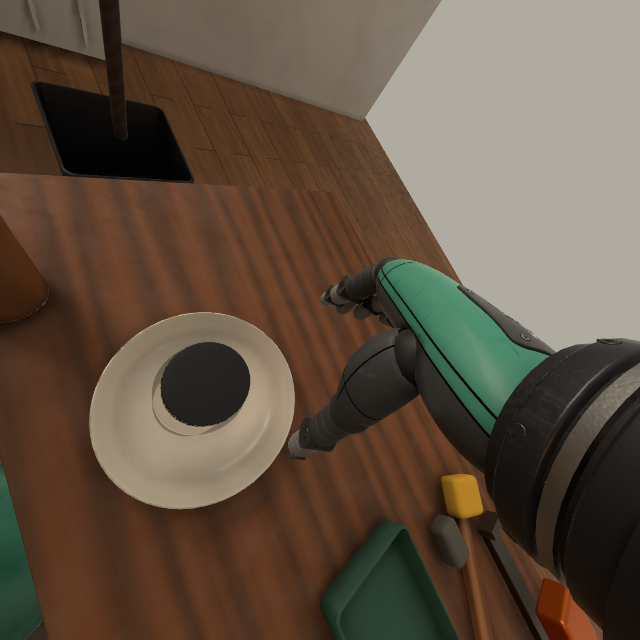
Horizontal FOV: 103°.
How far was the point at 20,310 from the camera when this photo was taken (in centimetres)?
27.6

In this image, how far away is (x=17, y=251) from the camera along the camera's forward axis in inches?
9.36

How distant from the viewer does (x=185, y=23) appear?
155.7 cm

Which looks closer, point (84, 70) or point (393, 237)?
point (84, 70)

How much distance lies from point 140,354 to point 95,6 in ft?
6.271

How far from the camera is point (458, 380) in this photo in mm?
73

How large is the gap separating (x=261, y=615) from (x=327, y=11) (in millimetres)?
2953

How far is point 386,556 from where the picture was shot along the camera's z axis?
39.4 centimetres

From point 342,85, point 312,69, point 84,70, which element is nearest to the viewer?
point 84,70

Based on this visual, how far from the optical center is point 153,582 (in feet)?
0.868

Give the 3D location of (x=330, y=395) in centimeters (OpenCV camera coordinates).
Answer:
(1.9, 13.4, 45.3)

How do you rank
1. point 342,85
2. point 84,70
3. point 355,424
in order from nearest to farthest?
1. point 355,424
2. point 84,70
3. point 342,85

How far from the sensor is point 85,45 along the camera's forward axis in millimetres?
1251

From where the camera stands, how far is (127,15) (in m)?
1.429

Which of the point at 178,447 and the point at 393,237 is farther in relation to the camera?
the point at 393,237

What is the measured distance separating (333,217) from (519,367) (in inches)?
25.29

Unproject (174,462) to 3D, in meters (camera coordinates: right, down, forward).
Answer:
(-0.169, 0.166, 0.297)

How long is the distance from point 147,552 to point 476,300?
391 mm

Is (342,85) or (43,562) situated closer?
(43,562)

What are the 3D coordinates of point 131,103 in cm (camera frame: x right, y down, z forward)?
(-71.9, -82.5, 97.4)

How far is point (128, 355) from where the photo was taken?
0.949ft

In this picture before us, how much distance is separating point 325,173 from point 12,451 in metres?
2.309
